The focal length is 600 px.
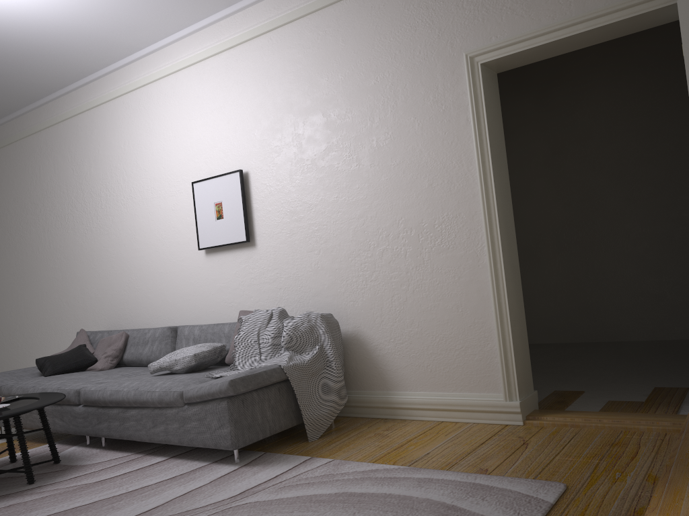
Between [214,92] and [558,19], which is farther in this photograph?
[214,92]

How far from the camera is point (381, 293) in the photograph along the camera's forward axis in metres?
4.05

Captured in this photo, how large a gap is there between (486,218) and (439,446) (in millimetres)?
1352

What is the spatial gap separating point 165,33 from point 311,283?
2539mm

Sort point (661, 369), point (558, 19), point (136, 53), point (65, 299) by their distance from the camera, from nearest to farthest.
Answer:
point (558, 19), point (661, 369), point (136, 53), point (65, 299)

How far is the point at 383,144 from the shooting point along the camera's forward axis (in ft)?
13.1

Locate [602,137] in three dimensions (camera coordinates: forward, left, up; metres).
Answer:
(6.42, -2.52, 1.31)

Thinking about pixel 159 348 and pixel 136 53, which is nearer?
pixel 159 348

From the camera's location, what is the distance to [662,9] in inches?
121

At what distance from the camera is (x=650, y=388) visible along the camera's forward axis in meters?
4.15

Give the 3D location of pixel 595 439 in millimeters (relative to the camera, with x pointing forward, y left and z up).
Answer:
(3107, -1186, -945)

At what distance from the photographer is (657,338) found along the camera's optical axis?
20.3ft

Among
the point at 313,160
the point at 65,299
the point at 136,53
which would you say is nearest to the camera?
the point at 313,160

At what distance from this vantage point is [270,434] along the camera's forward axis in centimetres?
350

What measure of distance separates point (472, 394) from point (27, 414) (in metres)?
3.30

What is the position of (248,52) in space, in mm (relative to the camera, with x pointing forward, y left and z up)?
(4659, 937, 1617)

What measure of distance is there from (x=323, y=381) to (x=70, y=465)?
1644 millimetres

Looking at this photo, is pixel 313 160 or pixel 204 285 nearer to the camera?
pixel 313 160

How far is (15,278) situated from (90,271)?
1494mm

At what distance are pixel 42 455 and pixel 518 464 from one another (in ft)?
10.3

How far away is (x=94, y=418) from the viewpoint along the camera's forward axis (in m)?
3.98

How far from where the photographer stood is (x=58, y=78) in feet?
18.9

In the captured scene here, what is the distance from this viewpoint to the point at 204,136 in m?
4.97
